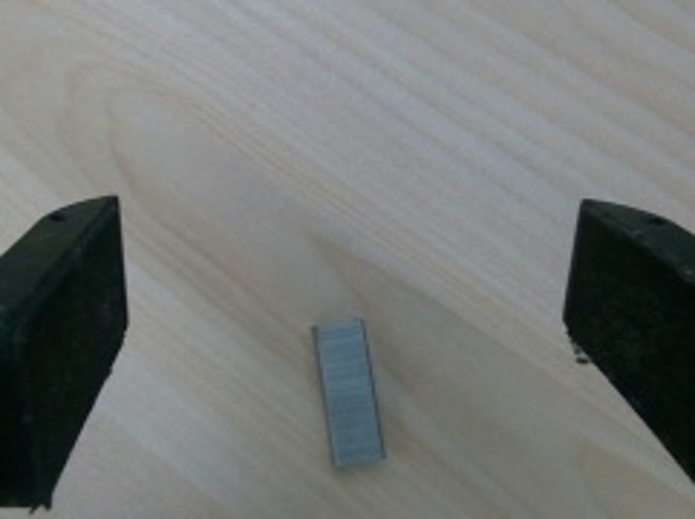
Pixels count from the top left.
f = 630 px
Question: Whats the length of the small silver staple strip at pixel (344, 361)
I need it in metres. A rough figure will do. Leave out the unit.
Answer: 0.03

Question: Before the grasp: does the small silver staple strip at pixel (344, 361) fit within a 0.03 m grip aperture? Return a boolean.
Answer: true

